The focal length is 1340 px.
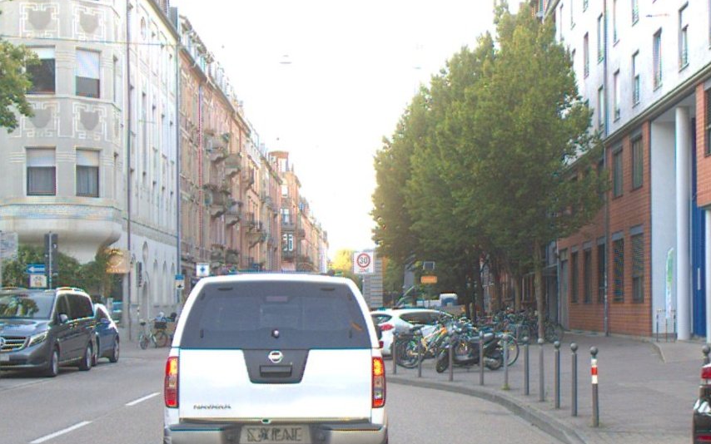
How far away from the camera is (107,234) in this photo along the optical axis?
52.4 metres

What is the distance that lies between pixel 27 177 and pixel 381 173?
2377 centimetres

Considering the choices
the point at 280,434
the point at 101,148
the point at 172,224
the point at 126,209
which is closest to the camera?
the point at 280,434

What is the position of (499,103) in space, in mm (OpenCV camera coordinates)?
(4985, -3922, 46792)

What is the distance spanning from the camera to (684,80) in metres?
39.6

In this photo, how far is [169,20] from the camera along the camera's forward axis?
7451cm

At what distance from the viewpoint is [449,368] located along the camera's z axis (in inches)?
1204

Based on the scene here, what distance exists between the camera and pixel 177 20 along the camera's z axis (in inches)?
2991

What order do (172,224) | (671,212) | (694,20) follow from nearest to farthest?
(694,20) < (671,212) < (172,224)

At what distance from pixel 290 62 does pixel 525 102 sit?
27.5 feet

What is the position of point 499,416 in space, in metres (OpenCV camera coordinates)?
(2.12, 2.73, 19.57)

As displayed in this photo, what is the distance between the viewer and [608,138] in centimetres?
5076

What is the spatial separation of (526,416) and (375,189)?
167ft

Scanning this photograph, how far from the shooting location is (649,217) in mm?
44489

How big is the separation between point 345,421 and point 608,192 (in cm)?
4315

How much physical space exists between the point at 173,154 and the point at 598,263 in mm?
28431

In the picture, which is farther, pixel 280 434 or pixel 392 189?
pixel 392 189

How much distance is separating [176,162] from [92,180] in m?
22.3

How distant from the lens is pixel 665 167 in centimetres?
4462

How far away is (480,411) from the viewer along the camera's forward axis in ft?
68.7

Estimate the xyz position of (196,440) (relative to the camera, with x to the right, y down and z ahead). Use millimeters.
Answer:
(-1188, 1551, 9967)

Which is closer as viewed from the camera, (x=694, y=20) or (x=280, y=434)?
(x=280, y=434)

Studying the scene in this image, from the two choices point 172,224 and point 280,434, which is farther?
point 172,224
